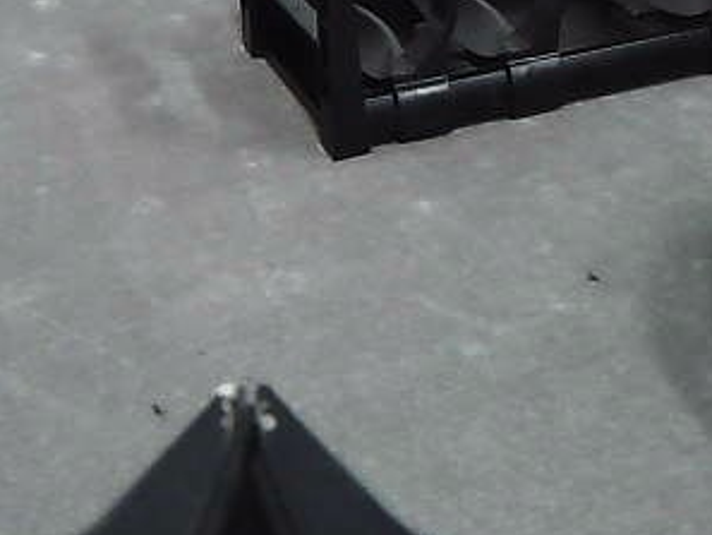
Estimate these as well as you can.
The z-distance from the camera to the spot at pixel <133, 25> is 53.5 centimetres.
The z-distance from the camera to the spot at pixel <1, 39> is 52.4 centimetres.
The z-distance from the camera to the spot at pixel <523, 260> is 36.9 centimetres.
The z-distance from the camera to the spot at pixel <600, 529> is 27.8 centimetres.
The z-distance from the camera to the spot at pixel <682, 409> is 31.2 centimetres.
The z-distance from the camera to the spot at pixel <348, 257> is 37.1 centimetres.
